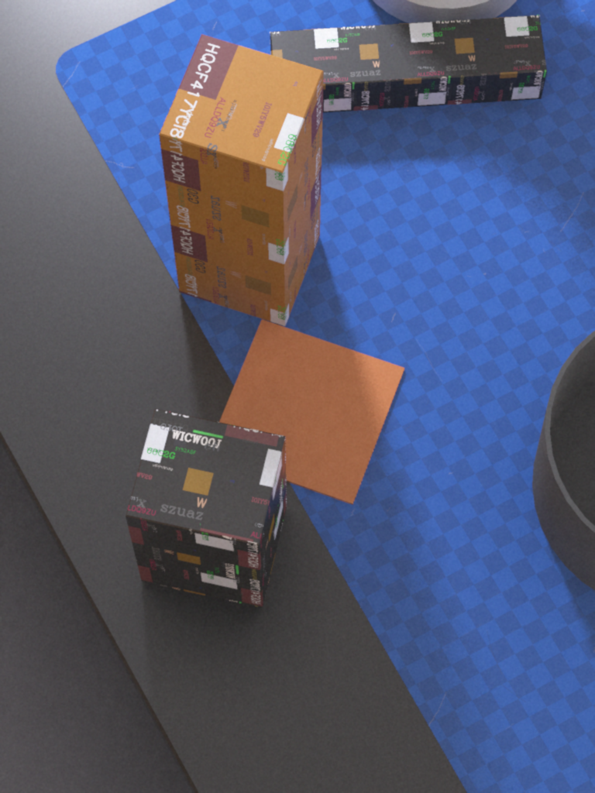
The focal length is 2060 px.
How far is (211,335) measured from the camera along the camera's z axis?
1.342 meters

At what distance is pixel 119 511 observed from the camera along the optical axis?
1.298 meters

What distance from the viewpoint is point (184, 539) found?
1.176m

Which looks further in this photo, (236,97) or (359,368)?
(359,368)

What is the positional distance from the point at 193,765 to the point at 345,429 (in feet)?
0.771

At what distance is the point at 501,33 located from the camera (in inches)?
54.43

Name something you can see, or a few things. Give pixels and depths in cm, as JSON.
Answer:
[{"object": "box", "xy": [244, 177], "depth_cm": 116.8}]

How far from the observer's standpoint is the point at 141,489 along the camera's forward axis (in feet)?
3.825

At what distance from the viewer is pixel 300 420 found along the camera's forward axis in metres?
1.317

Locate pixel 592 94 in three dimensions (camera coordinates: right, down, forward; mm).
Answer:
(202, -207, 1409)

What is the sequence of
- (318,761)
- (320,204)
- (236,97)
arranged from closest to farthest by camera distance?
(236,97), (318,761), (320,204)

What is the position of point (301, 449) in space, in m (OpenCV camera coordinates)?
(0.003, 0.034, 1.310)

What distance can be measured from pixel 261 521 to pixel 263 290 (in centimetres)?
20.0

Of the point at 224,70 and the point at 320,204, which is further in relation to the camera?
the point at 320,204

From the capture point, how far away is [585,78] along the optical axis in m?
1.413

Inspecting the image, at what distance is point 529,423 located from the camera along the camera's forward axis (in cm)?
131.9

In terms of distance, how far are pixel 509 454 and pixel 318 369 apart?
135 mm

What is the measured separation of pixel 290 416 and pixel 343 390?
0.125 feet
